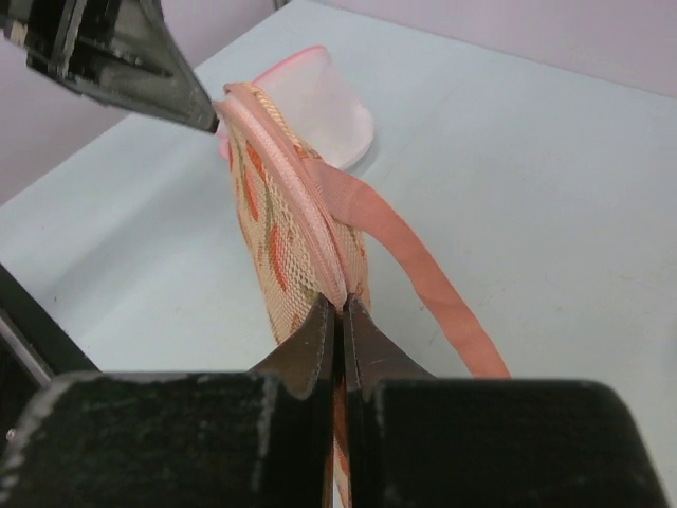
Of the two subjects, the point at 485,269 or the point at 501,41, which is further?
the point at 501,41

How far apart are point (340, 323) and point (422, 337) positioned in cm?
30.6

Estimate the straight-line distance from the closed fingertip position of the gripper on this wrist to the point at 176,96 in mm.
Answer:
175

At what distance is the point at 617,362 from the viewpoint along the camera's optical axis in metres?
0.365

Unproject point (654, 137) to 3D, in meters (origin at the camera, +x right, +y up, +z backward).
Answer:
(0.388, 0.137, -0.510)

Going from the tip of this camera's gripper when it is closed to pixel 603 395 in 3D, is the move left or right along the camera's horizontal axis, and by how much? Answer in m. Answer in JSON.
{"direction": "right", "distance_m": 0.023}

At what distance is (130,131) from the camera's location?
2.164 ft

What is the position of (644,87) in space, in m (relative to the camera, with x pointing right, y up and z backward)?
(0.419, 0.220, -0.568)

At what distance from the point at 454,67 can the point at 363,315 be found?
0.630 metres

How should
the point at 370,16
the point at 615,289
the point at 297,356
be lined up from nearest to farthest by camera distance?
the point at 297,356 → the point at 615,289 → the point at 370,16

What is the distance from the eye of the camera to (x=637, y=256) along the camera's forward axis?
1.379 ft

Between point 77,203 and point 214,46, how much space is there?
1.397 ft

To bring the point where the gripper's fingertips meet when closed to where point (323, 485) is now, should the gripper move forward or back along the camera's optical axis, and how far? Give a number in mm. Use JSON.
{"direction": "back", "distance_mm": 78}

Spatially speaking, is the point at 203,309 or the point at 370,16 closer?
the point at 203,309

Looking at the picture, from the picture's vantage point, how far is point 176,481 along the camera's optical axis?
0.030m

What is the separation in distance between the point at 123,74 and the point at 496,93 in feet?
1.679

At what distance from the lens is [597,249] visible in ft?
1.416

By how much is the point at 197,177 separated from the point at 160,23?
344mm

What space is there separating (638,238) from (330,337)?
45.8cm

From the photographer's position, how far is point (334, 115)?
1.701 feet

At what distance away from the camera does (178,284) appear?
479mm

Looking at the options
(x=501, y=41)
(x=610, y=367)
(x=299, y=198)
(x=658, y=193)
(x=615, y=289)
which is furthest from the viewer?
(x=501, y=41)

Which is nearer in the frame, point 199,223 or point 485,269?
point 485,269

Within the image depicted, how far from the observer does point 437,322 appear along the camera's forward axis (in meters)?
0.411

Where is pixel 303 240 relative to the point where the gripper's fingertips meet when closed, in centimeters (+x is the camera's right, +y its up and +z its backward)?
(-1.1, 2.0, 0.9)

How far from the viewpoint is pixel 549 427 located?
1.26 inches

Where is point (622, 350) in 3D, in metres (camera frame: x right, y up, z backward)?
(0.255, -0.091, -0.370)
